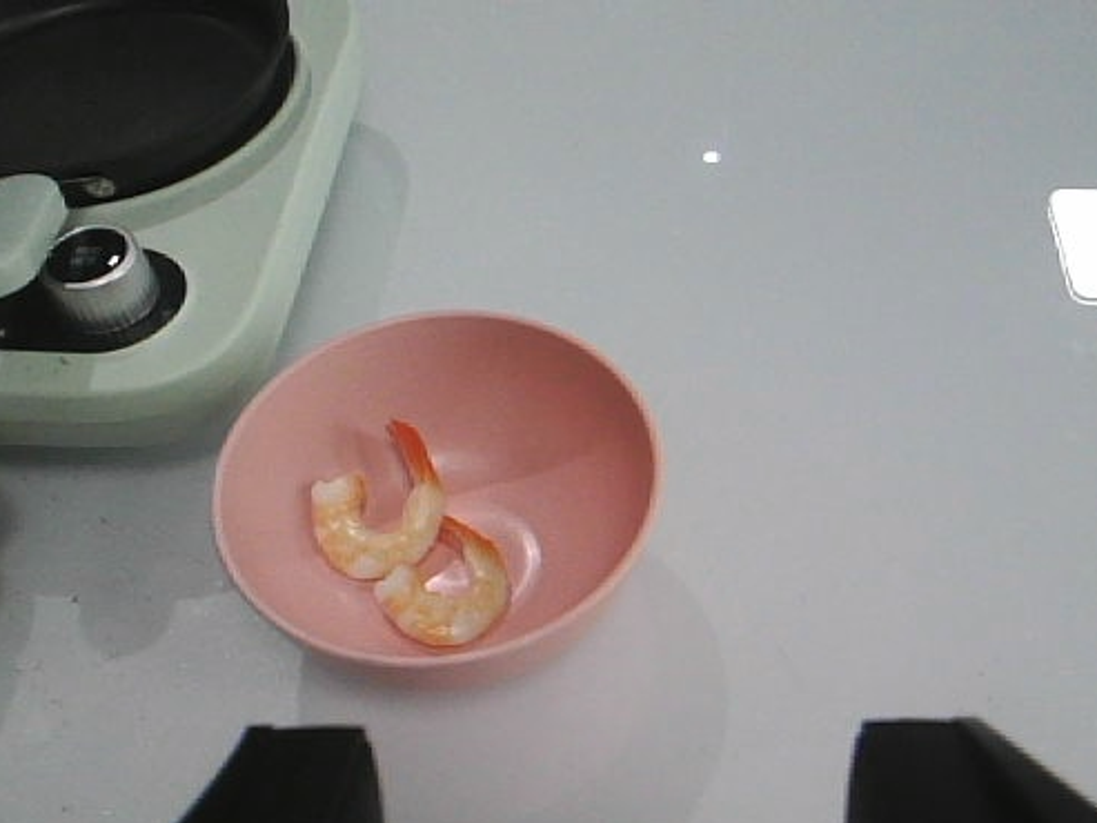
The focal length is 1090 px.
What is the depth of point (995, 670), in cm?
35.2
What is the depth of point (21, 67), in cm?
47.2
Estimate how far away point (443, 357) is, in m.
0.375
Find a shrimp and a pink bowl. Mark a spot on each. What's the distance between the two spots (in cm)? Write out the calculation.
Shrimp: at (435, 617), depth ≈ 35.4 cm
Pink bowl: at (539, 432), depth ≈ 38.3 cm
Offset across the image ≈ 7.0 cm
Depth offset = 38.3 − 35.4 = 2.9 cm
Straight-line distance = √(offset across the image² + depth offset²) = √(7.0² + 2.9²) = 7.6 cm
